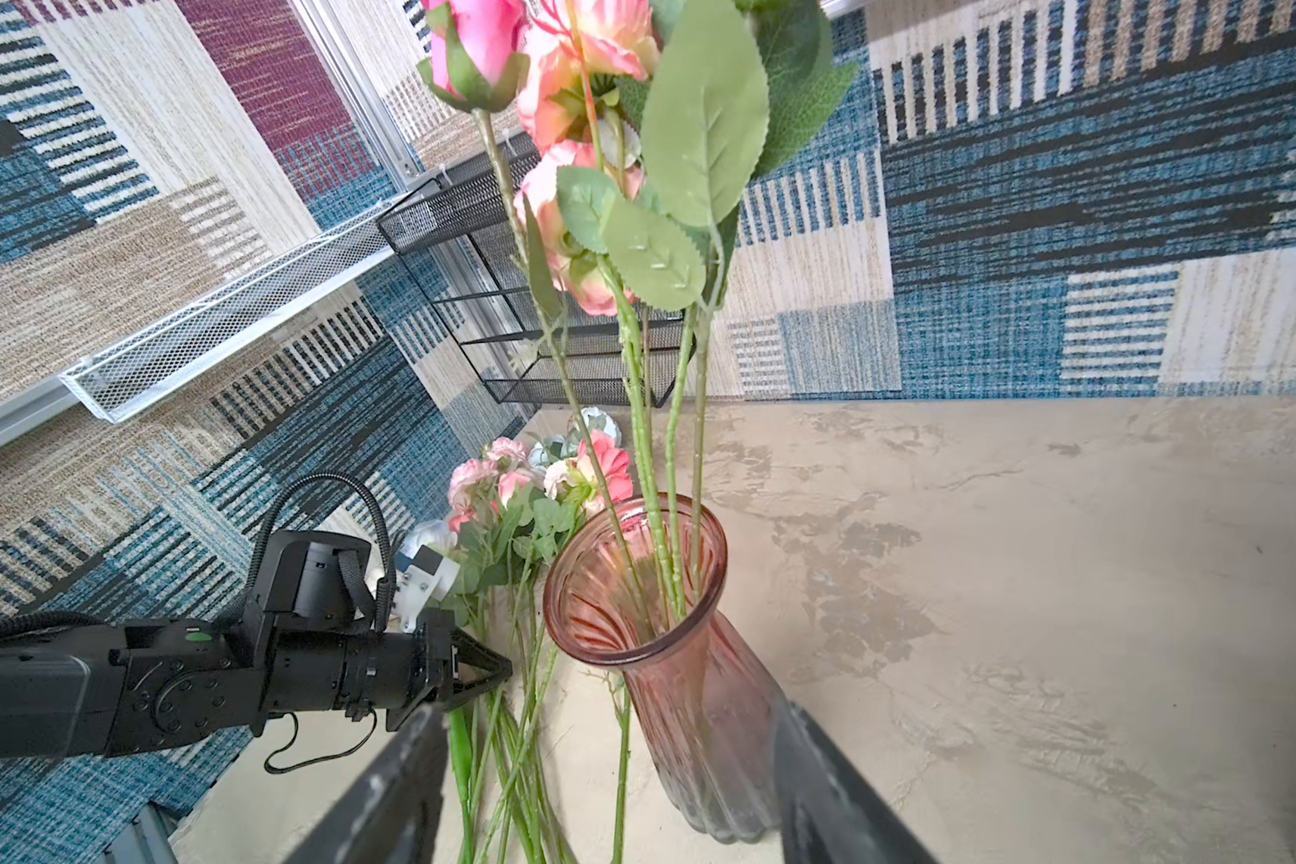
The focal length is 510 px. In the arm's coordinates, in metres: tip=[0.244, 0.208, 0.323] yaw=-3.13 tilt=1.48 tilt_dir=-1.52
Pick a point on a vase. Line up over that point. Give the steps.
Vase: pixel (705, 689)
Where the gripper would land: below the image
Error right in the image ≈ -0.008 m
Error up in the image ≈ 0.107 m
Image right, in the arm's axes = (cos(yaw), sin(yaw)) = (cos(-3.13), sin(-3.13)) = (-1.000, -0.012)
Image up, in the arm's axes = (-sin(yaw), cos(yaw)) = (0.012, -1.000)
Move = error right * image right + error up * image up = -0.008 * (-1.000, -0.012) + 0.107 * (0.012, -1.000) = (0.009, -0.107) m
New position = tip + move = (0.244, 0.208) + (0.009, -0.107) = (0.253, 0.101) m
Distance to move = sqrt(0.009^2 + (-0.107)^2) = 0.107 m
Lined up before moving (within 0.02 m)? 0.107 >= 0.02, so no
